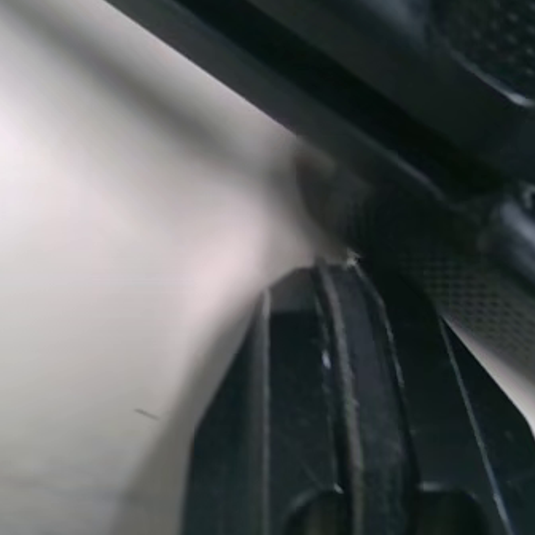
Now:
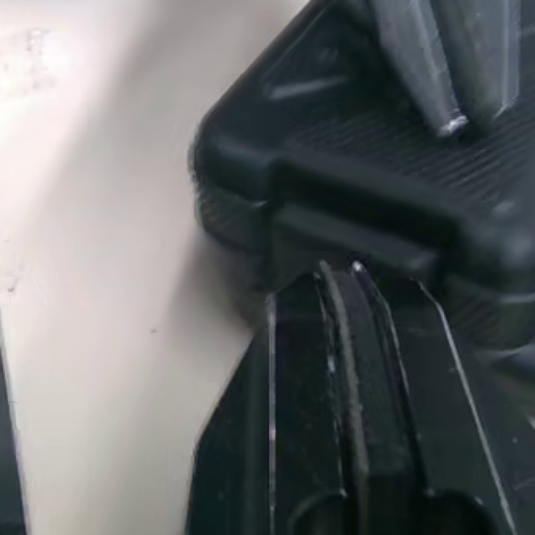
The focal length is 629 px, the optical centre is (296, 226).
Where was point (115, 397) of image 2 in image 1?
out of view
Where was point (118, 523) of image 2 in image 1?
out of view
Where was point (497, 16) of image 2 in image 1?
out of view
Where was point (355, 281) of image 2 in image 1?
on the gripper
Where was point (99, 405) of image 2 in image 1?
out of view
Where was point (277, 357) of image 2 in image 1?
on the gripper
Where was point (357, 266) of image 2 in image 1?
on the gripper
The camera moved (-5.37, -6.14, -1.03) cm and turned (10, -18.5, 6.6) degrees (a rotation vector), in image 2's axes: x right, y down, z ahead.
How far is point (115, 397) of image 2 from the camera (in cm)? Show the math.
Same point in image 1: out of view, so can't triangulate
Estimated depth ≈ 14.0 cm
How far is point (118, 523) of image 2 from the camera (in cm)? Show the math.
Same point in image 1: out of view, so can't triangulate
Estimated depth ≈ 12.3 cm
